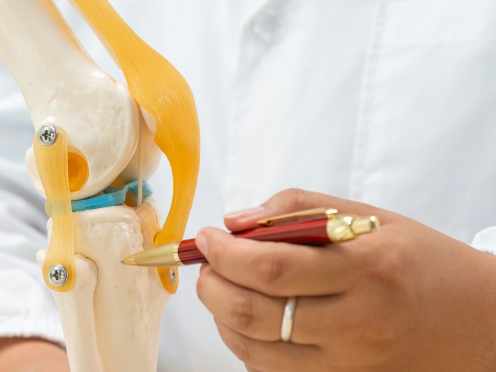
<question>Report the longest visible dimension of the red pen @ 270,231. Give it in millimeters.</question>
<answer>~116 millimeters</answer>
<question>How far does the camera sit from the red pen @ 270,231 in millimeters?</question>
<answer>~783 millimeters</answer>
